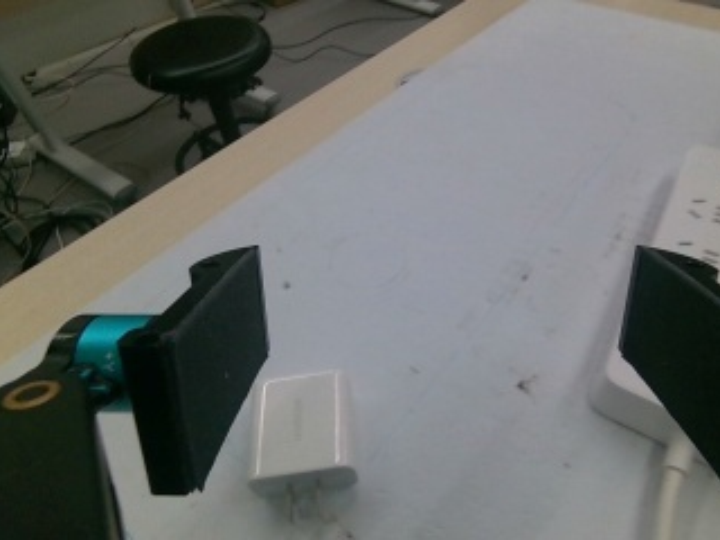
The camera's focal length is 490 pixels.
<question>i wonder if the small white plug-in charger is wider than 30 millimetres</question>
<answer>yes</answer>
<question>Estimate the distance from the camera to the small white plug-in charger. A rough figure will do.</question>
<answer>approximately 210 millimetres</answer>
